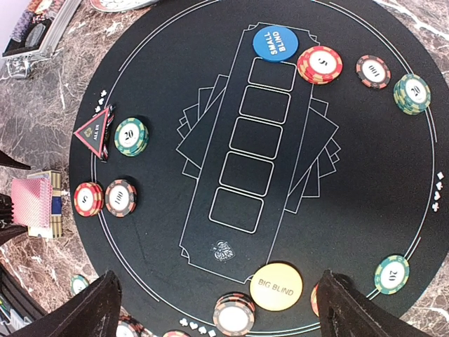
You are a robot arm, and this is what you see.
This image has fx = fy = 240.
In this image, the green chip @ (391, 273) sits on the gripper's right.
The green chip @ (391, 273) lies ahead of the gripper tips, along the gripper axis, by 2.1 in.
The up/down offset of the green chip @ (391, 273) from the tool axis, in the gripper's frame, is 3.1 in down.
